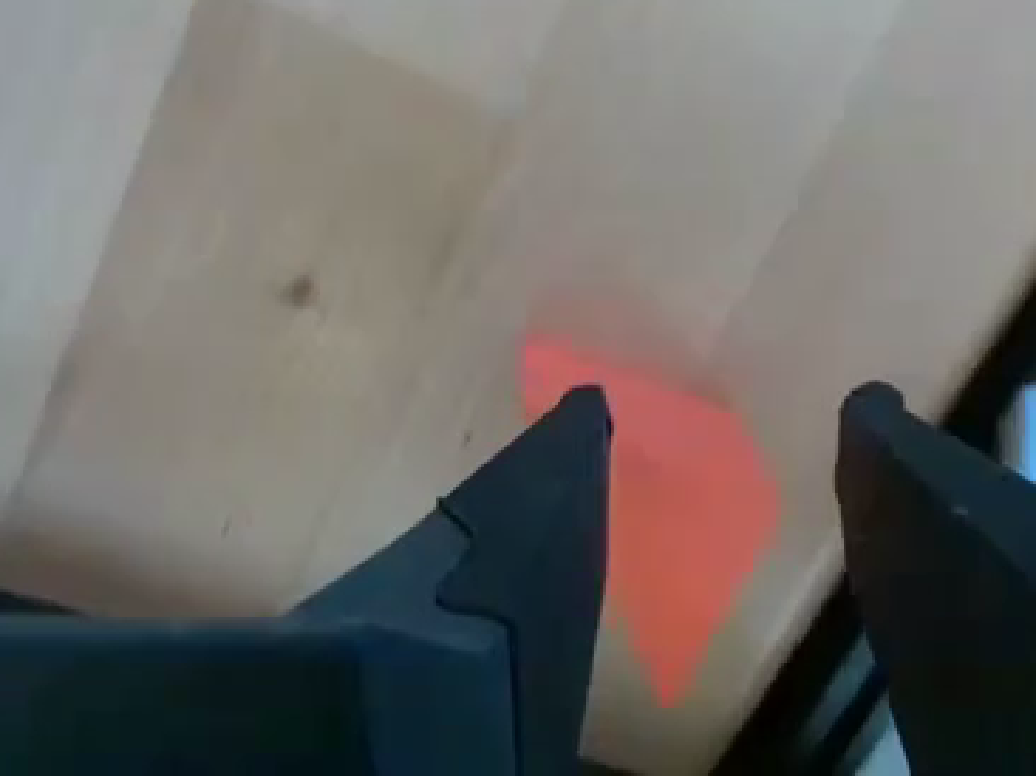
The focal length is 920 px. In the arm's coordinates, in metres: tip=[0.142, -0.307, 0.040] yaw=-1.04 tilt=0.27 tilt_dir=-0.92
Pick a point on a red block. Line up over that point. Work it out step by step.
Red block: pixel (660, 522)
Where the gripper would land: (615, 306)
Offset right in the picture ~ 0.008 m
Offset up in the picture ~ -0.043 m
Picture right, in the arm's axes = (cos(yaw), sin(yaw)) = (cos(-1.04), sin(-1.04)) = (0.506, -0.862)
Picture up, in the arm's axes = (-sin(yaw), cos(yaw)) = (0.862, 0.506)
Move = offset right * picture right + offset up * picture up = 0.008 * (0.506, -0.862) + (-0.043) * (0.862, 0.506) = (-0.033, -0.029) m
Goal = tip + move = (0.142, -0.307) + (-0.033, -0.029) = (0.109, -0.336) m
Distance to move = sqrt((-0.033)**2 + (-0.029)**2) = 0.044 m
Lined up before the move (within 0.02 m)? 0.044 >= 0.02, so no
